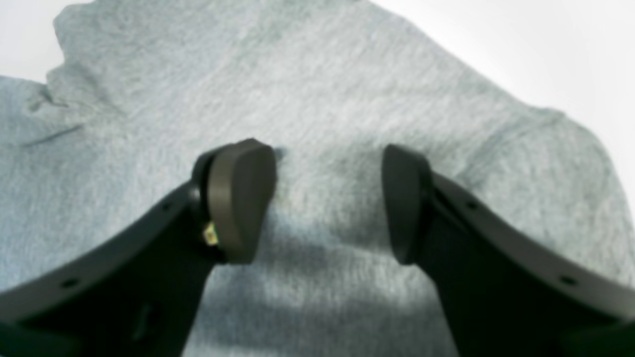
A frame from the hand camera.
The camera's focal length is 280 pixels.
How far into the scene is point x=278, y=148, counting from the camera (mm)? About 113 mm
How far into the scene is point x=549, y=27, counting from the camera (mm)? About 96 mm
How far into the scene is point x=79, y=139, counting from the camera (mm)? About 134 mm
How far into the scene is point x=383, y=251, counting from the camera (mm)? About 98 mm
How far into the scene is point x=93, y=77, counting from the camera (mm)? About 137 mm
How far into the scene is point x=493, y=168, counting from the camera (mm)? About 87 mm
